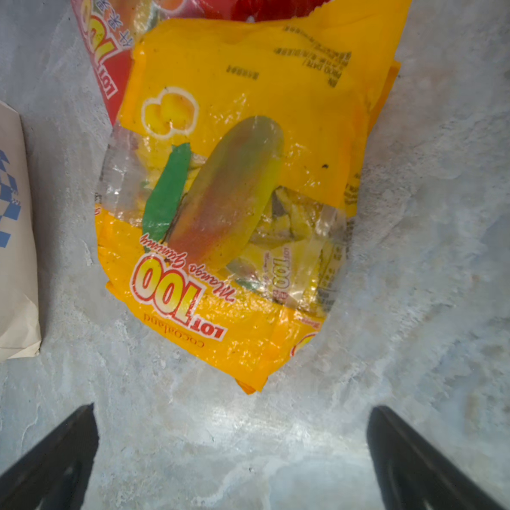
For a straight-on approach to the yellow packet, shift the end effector 0 cm to the left and 6 cm up.
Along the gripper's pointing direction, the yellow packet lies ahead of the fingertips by 8 cm.
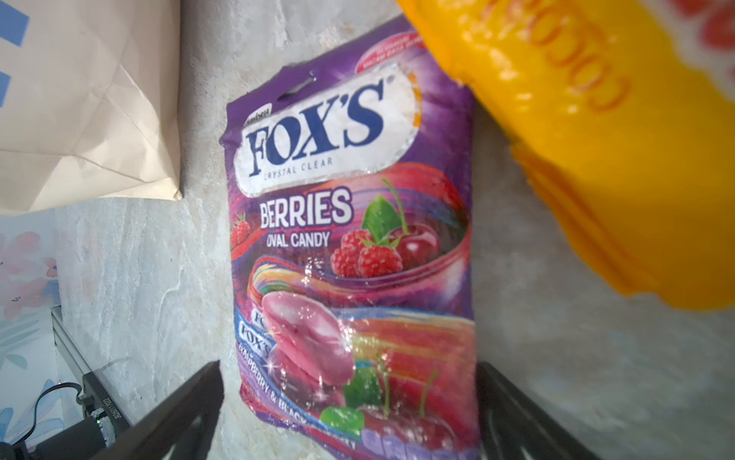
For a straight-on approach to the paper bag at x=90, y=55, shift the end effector 12 cm to the left and 10 cm up.
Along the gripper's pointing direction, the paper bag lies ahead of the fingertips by 7 cm.
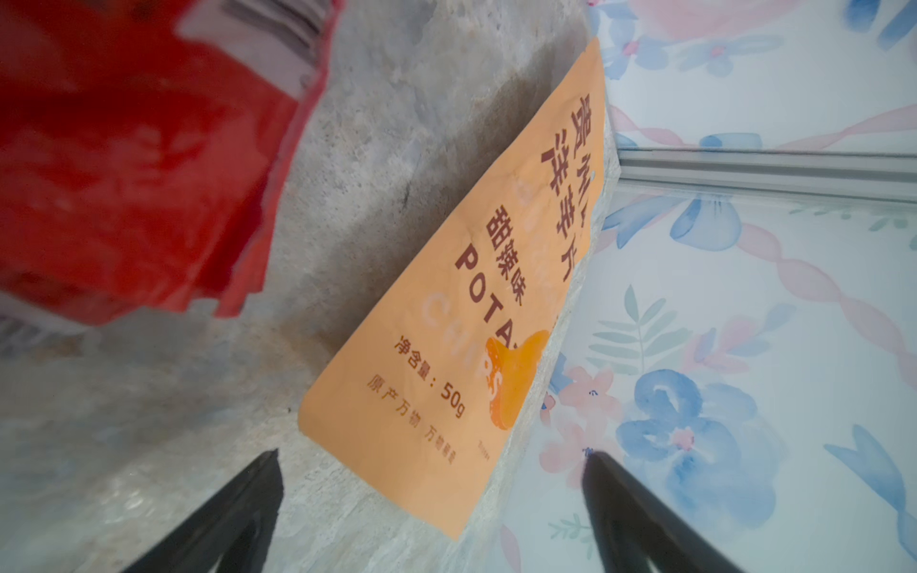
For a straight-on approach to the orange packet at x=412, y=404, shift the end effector 1 cm to the left and 0 cm up.
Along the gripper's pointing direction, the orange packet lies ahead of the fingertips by 2 cm.
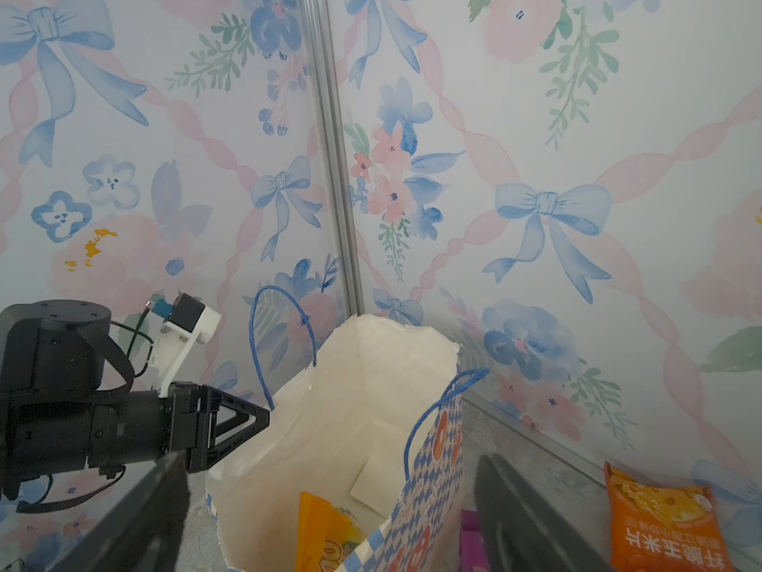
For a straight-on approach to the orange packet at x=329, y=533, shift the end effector 1 cm to the left and 37 cm down.
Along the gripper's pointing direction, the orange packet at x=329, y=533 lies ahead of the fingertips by 19 cm.
